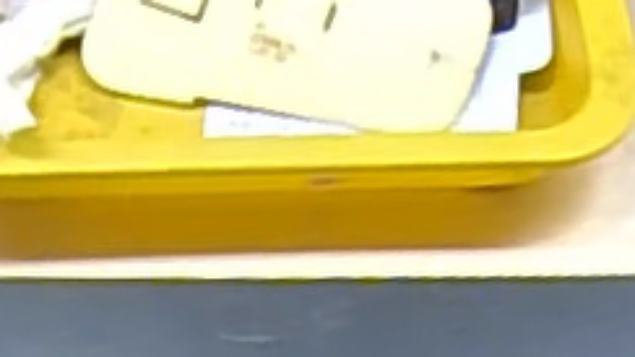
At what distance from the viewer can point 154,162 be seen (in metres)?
0.495

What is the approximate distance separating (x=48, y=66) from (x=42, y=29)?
0.013 m

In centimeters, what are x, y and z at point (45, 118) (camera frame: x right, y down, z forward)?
(-9.5, -2.1, 52.5)

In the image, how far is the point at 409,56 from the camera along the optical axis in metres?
0.531

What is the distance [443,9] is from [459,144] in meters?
0.057

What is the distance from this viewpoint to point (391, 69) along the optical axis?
530 mm

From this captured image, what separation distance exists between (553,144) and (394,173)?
0.053 metres

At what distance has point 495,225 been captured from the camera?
51.3cm

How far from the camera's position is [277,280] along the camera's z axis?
0.468 m

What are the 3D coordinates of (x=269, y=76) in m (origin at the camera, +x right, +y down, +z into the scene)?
(-0.017, -0.036, 0.530)

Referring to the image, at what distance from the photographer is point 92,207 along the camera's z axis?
1.672ft

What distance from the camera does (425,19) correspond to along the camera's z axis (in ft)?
1.747

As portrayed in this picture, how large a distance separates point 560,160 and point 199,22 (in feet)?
0.453

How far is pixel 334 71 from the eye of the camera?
1.742 feet

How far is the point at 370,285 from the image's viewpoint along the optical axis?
466 mm

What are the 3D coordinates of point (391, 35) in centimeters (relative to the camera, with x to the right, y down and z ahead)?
(2.6, -5.1, 53.2)

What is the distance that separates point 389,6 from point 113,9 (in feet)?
0.322

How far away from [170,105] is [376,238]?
8.7 centimetres
